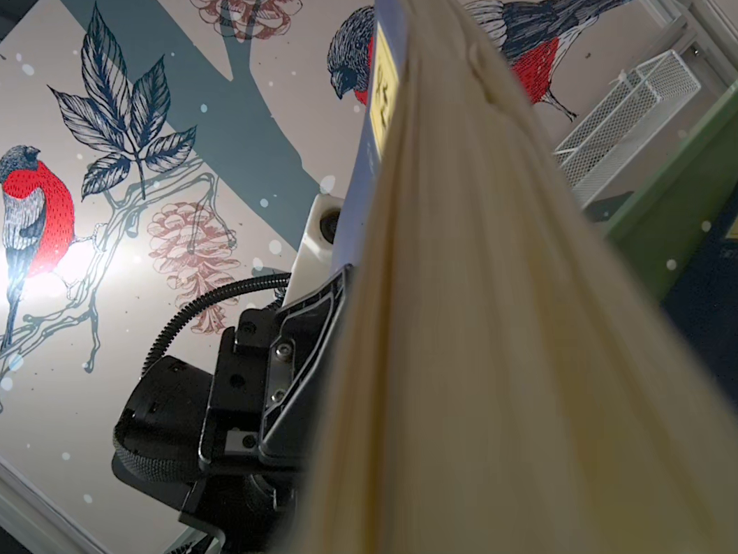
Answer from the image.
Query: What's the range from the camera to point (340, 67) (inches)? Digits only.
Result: 23.9
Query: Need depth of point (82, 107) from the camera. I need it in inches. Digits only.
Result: 24.9
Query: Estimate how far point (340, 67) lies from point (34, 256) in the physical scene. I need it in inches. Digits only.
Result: 17.9
